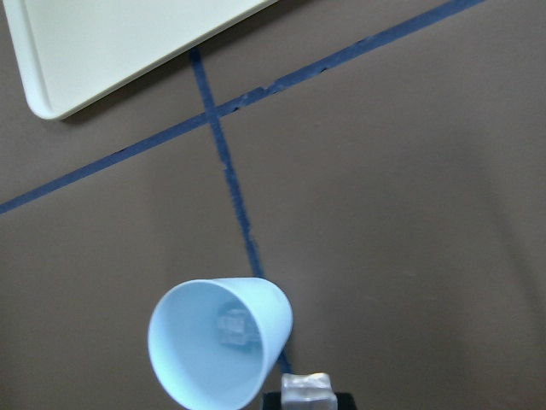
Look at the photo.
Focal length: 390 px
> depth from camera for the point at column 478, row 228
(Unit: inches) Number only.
10.1
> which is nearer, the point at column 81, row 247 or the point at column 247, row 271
point at column 247, row 271
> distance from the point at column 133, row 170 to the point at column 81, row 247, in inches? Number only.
3.5
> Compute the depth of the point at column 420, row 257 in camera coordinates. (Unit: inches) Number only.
10.6
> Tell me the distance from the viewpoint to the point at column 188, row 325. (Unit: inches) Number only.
10.5
